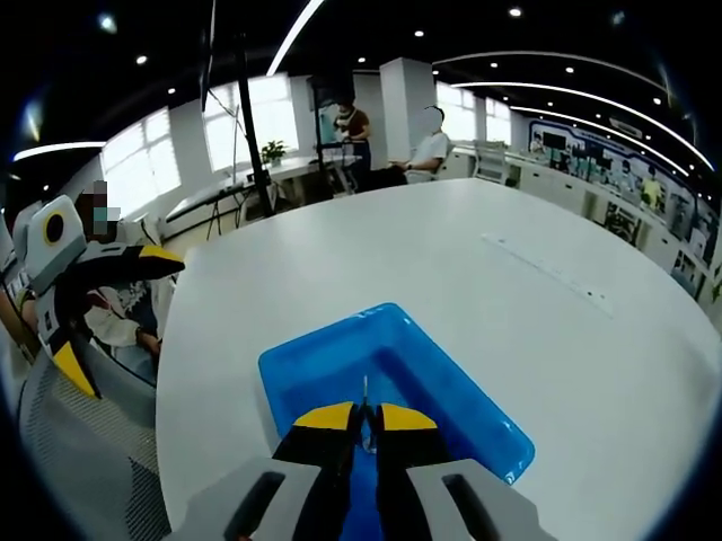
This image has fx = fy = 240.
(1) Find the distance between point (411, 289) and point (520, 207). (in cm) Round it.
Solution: 55 centimetres
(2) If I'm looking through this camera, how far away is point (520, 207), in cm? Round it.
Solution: 58 centimetres
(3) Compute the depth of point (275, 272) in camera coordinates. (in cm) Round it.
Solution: 36 centimetres
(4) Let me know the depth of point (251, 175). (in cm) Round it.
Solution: 71 centimetres
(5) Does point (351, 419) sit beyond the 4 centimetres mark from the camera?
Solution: yes
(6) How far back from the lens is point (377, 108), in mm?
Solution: 3616 millimetres
